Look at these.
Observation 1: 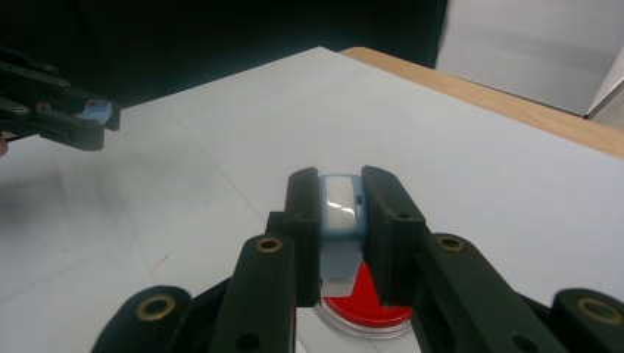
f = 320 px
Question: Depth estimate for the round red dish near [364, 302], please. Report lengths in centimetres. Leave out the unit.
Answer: 19.4

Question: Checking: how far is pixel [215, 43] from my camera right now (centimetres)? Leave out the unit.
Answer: 83.1

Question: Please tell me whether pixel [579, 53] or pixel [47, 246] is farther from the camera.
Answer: pixel [579, 53]

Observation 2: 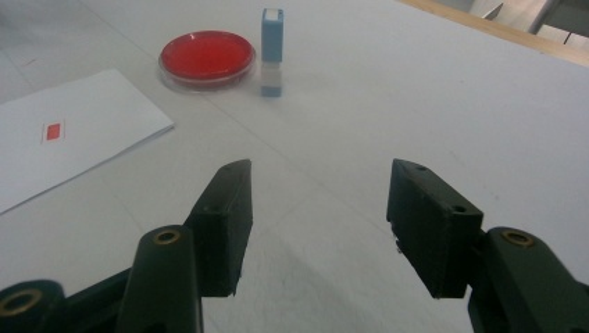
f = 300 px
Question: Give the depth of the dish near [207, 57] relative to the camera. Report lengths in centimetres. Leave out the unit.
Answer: 25.3

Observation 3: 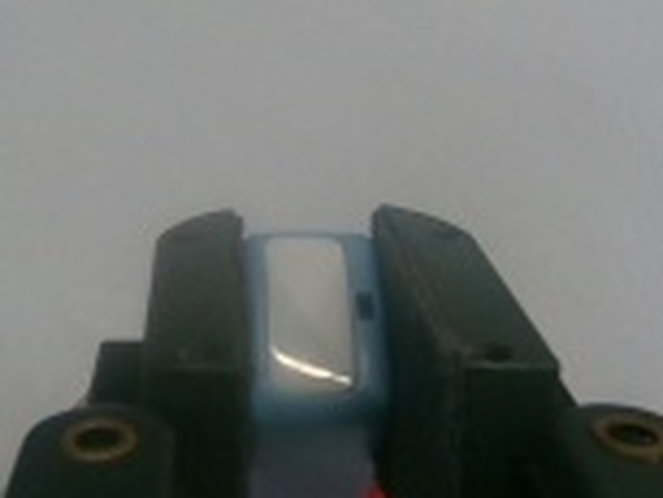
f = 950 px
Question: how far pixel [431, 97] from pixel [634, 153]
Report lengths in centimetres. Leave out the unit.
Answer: 4.6

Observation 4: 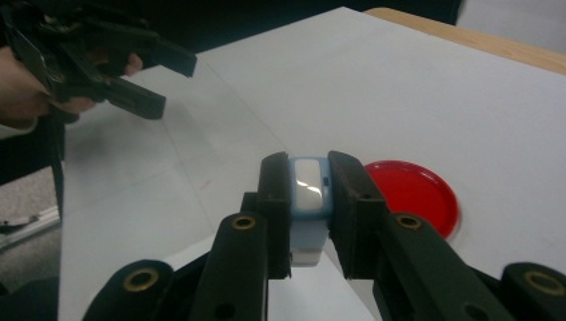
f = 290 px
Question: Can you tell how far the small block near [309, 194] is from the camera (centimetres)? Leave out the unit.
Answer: 8.9

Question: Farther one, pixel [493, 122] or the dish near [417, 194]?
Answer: pixel [493, 122]

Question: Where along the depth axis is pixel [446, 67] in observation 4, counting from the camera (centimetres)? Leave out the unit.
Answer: 34.6

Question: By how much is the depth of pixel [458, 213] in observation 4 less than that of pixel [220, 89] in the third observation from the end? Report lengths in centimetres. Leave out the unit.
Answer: 5.7

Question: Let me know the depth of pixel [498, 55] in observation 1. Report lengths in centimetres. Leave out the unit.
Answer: 148.8

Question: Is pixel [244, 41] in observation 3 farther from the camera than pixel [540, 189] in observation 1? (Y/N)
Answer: N.

